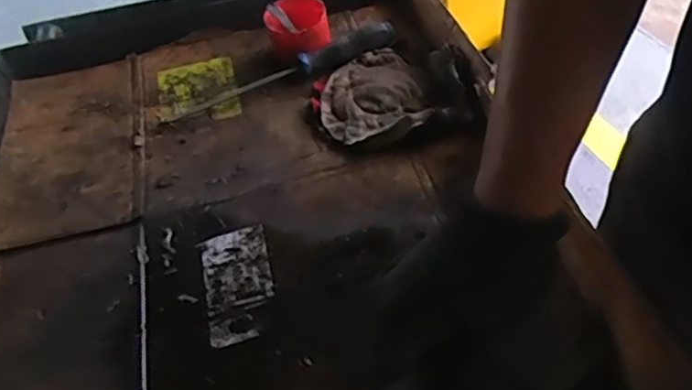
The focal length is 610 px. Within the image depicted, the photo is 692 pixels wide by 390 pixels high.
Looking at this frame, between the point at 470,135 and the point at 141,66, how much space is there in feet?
1.278

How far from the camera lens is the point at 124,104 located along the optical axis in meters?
0.669

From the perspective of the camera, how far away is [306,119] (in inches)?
23.95

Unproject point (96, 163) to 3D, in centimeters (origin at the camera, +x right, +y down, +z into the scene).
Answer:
(-23.4, -3.3, 61.5)

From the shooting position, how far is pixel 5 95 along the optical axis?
69.5cm

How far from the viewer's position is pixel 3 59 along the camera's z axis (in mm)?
692

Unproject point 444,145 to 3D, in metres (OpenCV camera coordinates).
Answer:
(0.090, -0.046, 0.539)

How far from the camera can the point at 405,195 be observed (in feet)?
1.702

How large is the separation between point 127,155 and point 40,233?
0.344 ft

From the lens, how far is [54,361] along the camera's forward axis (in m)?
0.472

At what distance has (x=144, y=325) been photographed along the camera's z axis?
484 millimetres

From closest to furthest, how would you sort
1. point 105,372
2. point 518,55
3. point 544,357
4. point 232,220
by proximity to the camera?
point 544,357 → point 518,55 → point 105,372 → point 232,220

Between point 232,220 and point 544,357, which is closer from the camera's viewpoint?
point 544,357

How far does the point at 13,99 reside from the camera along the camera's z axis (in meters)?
0.691

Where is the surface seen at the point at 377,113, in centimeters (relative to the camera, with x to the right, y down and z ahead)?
(3.2, -7.9, 57.9)

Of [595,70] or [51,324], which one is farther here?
[51,324]

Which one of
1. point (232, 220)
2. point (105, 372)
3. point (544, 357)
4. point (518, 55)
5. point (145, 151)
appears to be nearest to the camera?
point (544, 357)

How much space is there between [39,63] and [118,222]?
26.6 centimetres

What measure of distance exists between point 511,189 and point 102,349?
32.4 centimetres

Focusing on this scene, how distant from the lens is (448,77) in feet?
1.821

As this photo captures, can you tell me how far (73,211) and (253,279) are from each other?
0.589ft

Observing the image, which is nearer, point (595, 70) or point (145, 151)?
point (595, 70)

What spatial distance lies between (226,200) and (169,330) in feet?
0.395
